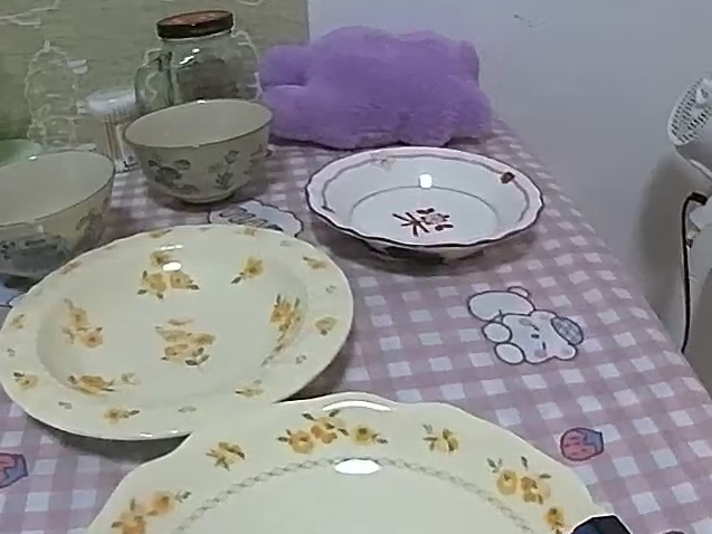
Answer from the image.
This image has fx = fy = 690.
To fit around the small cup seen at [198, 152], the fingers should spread 10.3cm.
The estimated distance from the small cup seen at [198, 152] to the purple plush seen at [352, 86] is 20.2cm.
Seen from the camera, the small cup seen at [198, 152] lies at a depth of 50.5cm.
